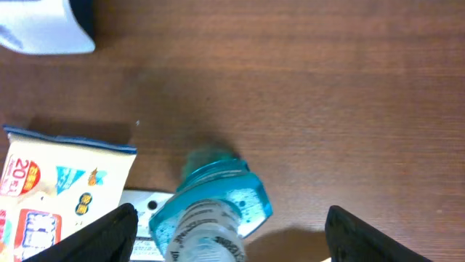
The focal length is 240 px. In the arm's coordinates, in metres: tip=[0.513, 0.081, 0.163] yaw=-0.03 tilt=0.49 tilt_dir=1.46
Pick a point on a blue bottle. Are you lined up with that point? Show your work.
Blue bottle: pixel (233, 196)
Going straight down, the gripper lands at: (225, 184)
Error right in the image ~ 0.006 m
Error up in the image ~ -0.010 m
Image right, in the arm's axes = (cos(yaw), sin(yaw)) = (cos(-0.03), sin(-0.03)) = (1.000, -0.030)
Image up, in the arm's axes = (-sin(yaw), cos(yaw)) = (0.030, 1.000)
Move = error right * image right + error up * image up = 0.006 * (1.000, -0.030) + (-0.010) * (0.030, 1.000) = (0.006, -0.010) m
New position = tip + move = (0.513, 0.081) + (0.006, -0.010) = (0.519, 0.071) m
Distance to move = sqrt(0.006**2 + (-0.010)**2) = 0.012 m
Lined up (within 0.02 m)? 0.012 < 0.02, so yes
